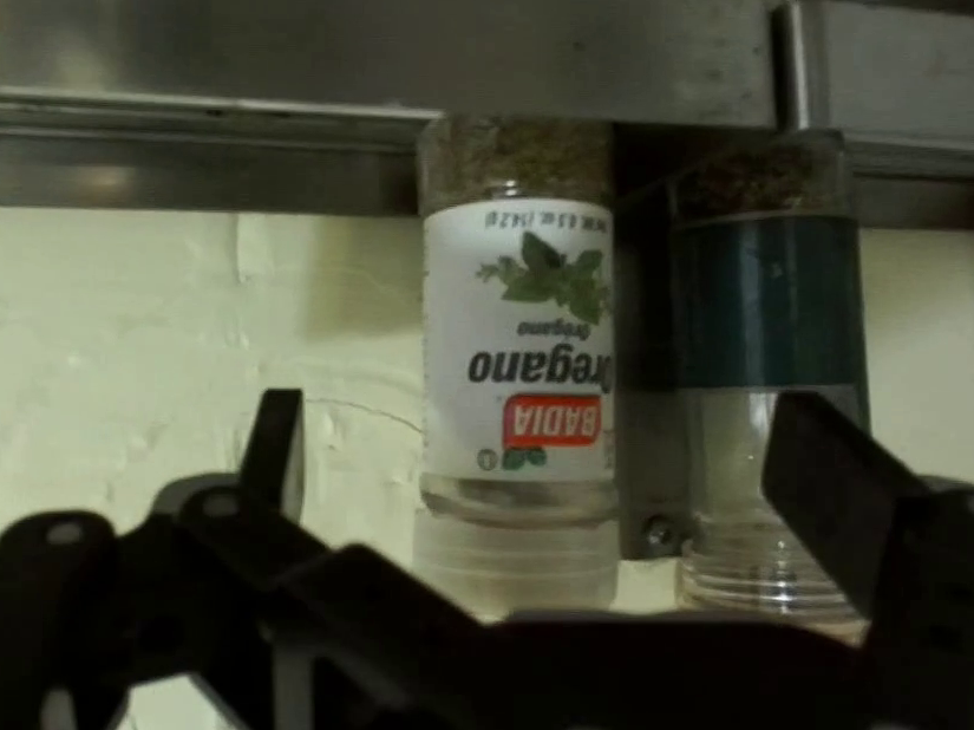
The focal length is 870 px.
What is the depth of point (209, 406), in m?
0.21
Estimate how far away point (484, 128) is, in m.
0.18
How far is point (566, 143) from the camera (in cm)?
17.7
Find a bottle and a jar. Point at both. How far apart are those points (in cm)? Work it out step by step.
Bottle: at (517, 540), depth ~ 17.7 cm
Jar: at (764, 223), depth ~ 20.1 cm
Difference in the image plane ~ 9.1 cm
Depth difference = 20.1 - 17.7 = 2.4 cm
Distance = sqrt(difference in the image plane**2 + depth difference**2) = sqrt(9.1**2 + 2.4**2) = 9.4 cm
